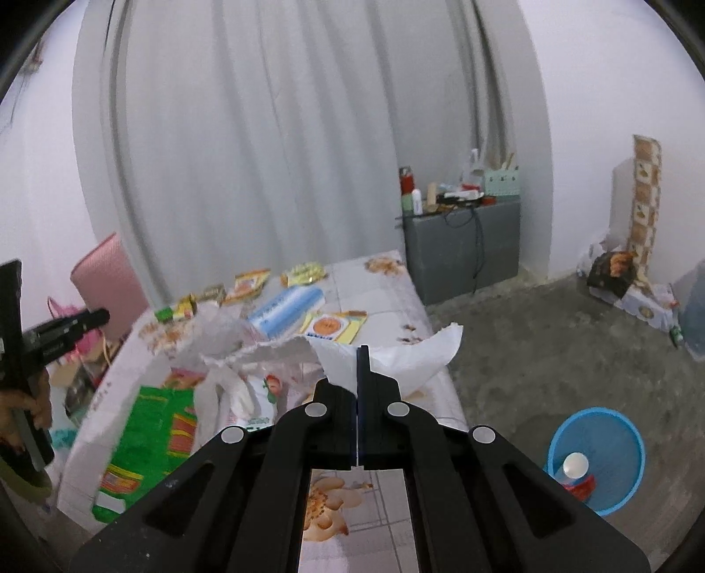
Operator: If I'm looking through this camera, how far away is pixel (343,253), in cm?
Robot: 114.9 cm
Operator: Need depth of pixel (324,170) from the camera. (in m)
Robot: 0.981 m
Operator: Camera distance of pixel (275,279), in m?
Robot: 0.597 m
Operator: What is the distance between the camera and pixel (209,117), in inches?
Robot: 32.7 in
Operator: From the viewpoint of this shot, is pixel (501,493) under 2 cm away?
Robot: no
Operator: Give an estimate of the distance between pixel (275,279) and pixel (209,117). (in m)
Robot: 0.850 m
